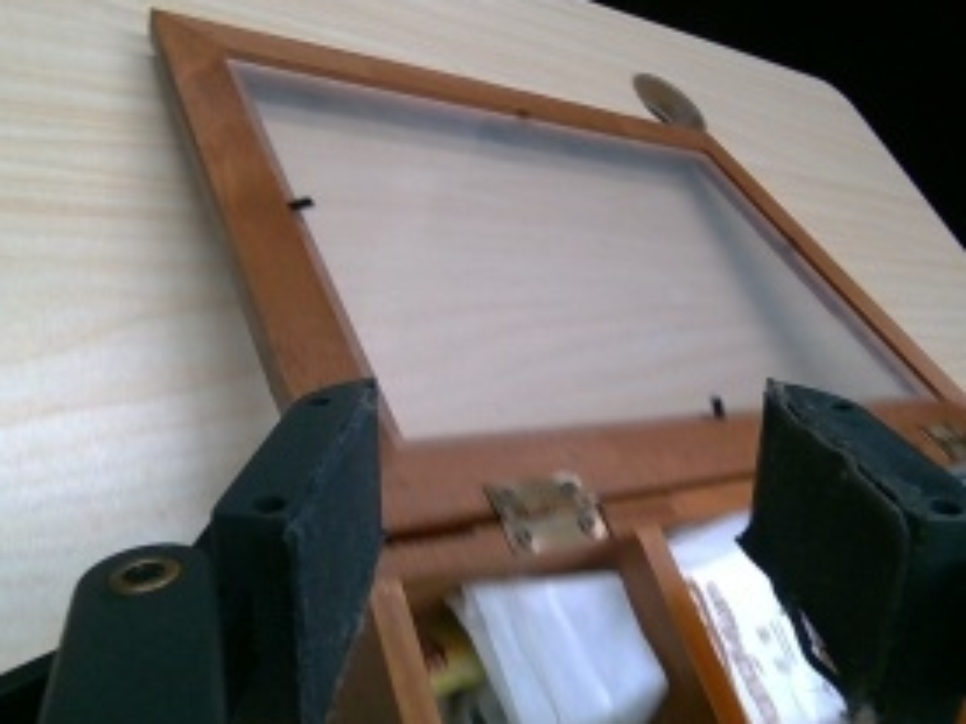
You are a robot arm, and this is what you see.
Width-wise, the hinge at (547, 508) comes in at 0.6 inches.
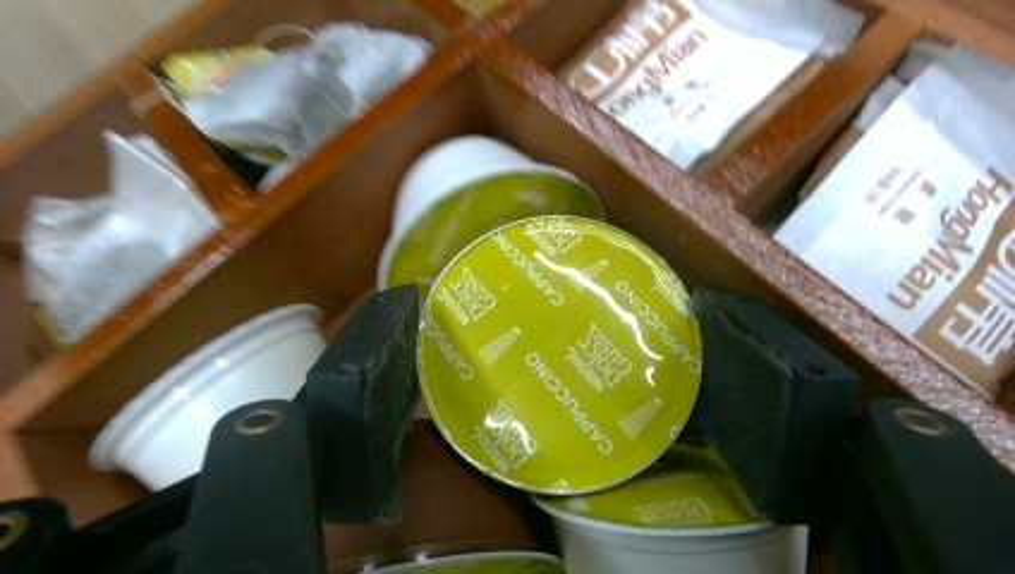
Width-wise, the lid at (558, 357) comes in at 1.8 inches.
